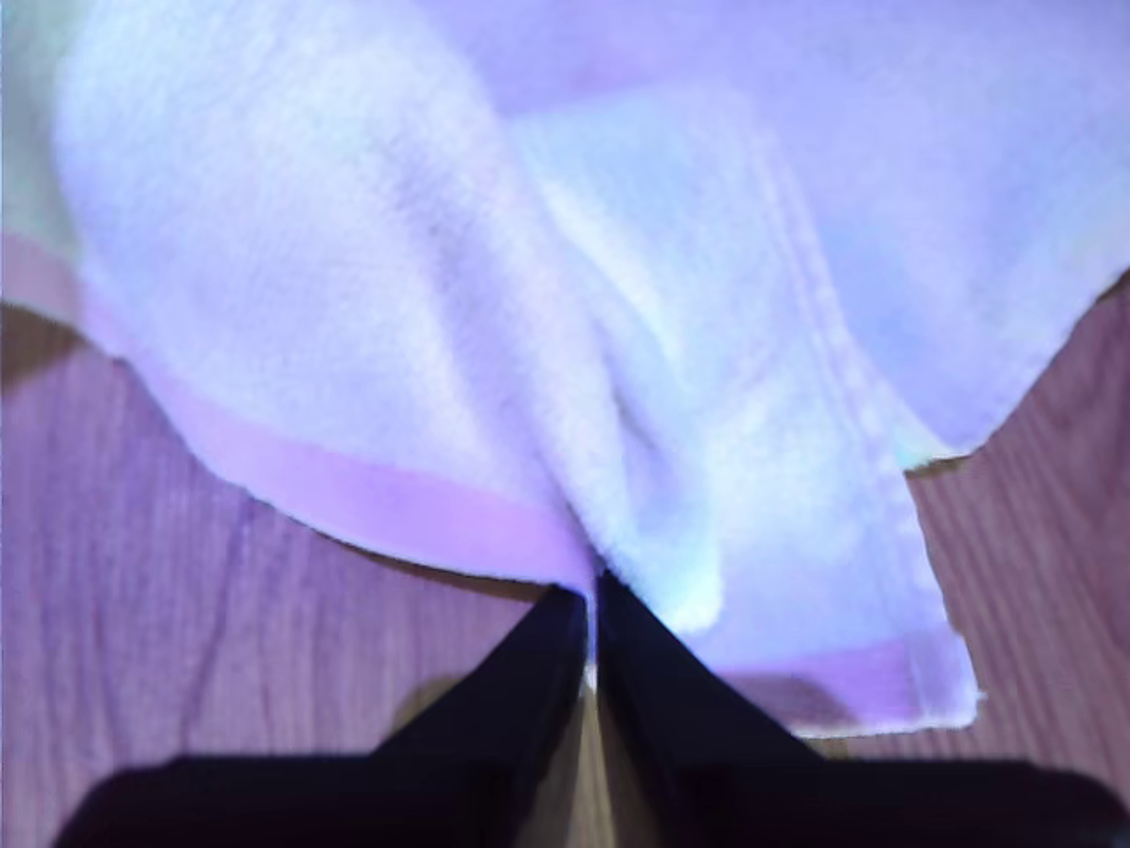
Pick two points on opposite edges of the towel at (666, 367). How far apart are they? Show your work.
Physical size: about 16.7 cm
Edges: (135, 367), (1040, 367)
Size in pixels = 1040 - 135 = 905 px
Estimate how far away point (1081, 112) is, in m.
0.17
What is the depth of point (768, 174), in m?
0.16
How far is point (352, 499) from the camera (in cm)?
13.3
